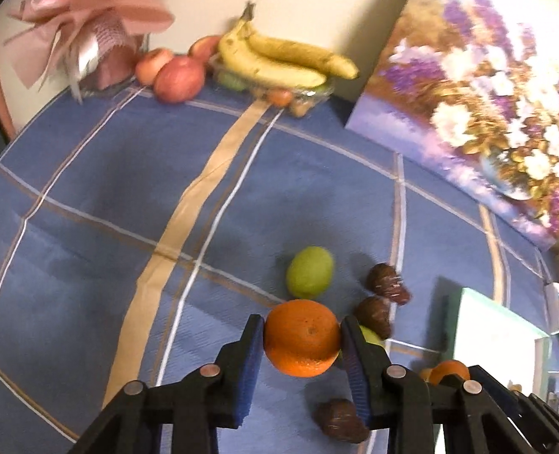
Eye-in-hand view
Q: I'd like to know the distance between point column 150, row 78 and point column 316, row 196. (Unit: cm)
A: 31 cm
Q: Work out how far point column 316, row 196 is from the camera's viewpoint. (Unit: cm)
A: 29 cm
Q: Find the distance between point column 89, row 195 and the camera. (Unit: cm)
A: 24 cm
